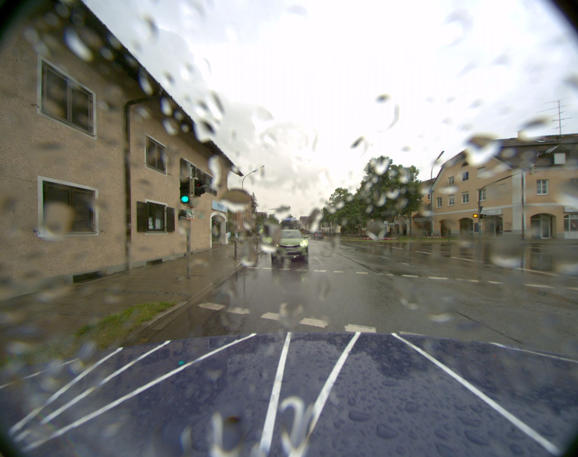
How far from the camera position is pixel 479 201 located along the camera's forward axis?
87.5ft

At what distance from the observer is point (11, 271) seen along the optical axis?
429 cm

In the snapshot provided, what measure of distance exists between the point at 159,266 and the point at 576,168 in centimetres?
3899

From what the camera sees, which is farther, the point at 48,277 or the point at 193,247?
the point at 193,247

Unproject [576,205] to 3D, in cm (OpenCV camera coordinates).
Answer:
(3038, -269, 2151)

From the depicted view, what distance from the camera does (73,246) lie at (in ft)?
18.0

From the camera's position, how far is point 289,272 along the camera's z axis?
778 cm

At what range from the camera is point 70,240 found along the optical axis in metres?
5.42

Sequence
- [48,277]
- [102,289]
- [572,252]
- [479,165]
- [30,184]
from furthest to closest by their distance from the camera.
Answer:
[479,165] > [572,252] > [102,289] > [48,277] > [30,184]

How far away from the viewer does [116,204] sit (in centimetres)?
681

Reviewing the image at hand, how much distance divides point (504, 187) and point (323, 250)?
1001 inches

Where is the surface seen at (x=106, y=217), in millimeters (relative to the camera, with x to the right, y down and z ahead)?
(-5828, -424, 6447)

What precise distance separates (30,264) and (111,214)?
2.39m

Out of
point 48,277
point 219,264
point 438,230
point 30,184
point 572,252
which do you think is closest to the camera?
point 30,184

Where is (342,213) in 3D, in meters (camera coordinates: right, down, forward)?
(12.57, -4.07, 49.02)

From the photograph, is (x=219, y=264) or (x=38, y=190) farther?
(x=219, y=264)

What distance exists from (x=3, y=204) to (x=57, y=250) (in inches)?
54.7

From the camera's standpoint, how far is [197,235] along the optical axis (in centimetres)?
1228

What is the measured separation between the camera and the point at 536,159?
75.4ft

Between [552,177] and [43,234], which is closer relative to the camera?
[43,234]

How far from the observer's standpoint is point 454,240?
24357 millimetres

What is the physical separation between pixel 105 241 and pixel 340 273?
784 centimetres

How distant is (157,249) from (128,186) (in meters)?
2.87
